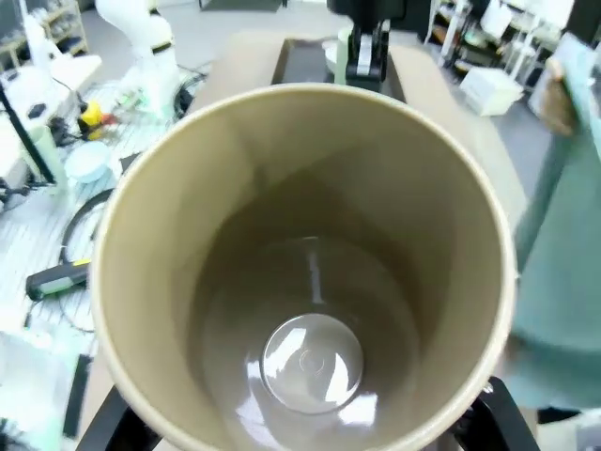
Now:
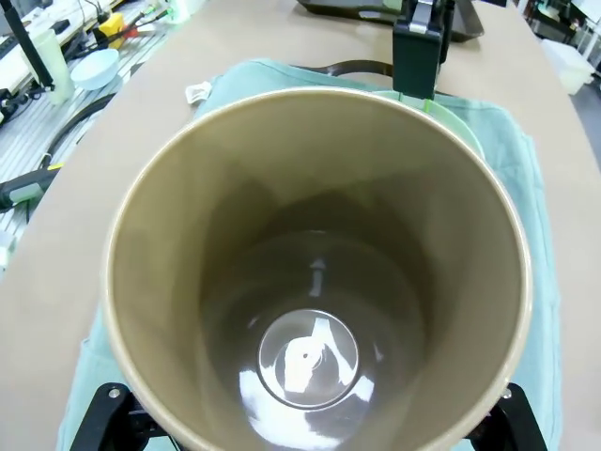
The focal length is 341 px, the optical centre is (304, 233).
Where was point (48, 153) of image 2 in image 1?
[63, 245]
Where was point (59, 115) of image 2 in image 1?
[61, 206]
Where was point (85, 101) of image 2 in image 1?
[83, 193]
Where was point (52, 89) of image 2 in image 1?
[54, 185]
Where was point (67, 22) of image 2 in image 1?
[45, 106]
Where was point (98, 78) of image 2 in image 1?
[93, 173]
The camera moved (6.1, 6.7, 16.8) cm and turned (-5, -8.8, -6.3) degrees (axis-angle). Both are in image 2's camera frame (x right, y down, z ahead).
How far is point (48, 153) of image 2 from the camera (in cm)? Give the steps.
Same point in image 1: (63, 245)
Lens distortion: too large to triangulate
Depth by eye ≈ 48.3 cm
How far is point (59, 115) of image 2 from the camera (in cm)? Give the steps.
Same point in image 1: (61, 206)
Lens distortion: too large to triangulate
Depth by eye ≈ 55.0 cm
